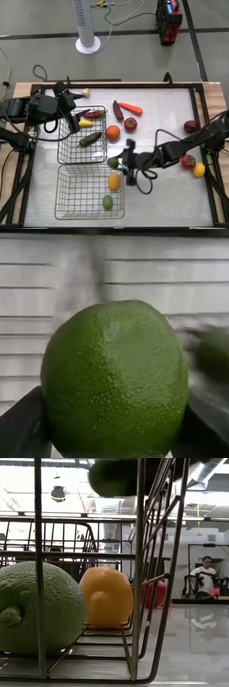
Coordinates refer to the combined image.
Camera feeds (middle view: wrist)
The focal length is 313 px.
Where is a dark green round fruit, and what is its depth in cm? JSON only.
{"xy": [115, 386], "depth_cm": 7.8}
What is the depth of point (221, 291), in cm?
41.0
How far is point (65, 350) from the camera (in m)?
0.086
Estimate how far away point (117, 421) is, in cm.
7.8
